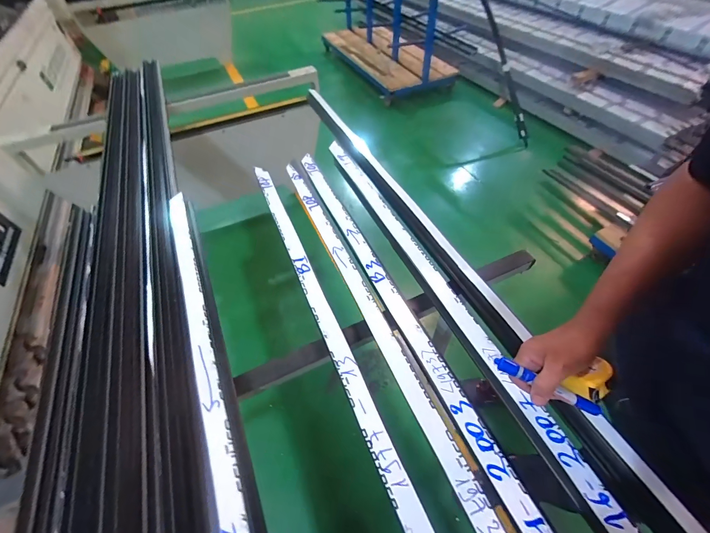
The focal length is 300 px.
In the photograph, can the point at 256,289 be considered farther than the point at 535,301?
Yes

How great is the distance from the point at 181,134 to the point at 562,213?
236.0cm

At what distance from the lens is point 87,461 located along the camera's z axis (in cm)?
59.1

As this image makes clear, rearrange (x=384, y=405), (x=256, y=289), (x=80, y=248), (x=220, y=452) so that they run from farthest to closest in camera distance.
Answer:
(x=256, y=289) > (x=384, y=405) > (x=80, y=248) > (x=220, y=452)

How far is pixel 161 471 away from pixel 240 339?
92.1cm

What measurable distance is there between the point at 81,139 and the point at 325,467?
7.105 feet

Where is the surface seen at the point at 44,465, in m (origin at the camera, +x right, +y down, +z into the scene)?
(-0.556, 0.356, 0.540)

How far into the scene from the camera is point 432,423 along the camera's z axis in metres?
0.520

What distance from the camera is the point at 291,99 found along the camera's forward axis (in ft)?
5.957

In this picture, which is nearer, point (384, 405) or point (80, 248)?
point (80, 248)

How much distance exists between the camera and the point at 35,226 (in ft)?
5.414

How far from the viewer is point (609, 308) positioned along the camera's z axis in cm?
40.3

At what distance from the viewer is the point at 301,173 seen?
3.234 feet

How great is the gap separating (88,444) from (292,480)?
0.730 meters

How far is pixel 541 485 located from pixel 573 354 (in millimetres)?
995

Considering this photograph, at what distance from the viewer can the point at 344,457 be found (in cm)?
121.3

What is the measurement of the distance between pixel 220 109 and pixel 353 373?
71.50 inches

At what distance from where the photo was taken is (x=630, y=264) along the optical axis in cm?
39.6

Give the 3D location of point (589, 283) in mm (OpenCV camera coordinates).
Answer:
(1114, 80, 1434)

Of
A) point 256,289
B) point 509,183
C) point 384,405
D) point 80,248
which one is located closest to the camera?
point 80,248

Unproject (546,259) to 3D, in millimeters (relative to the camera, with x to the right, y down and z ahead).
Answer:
(962, -37, 1516)

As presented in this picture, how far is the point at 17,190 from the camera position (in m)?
1.566

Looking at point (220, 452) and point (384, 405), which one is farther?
point (384, 405)
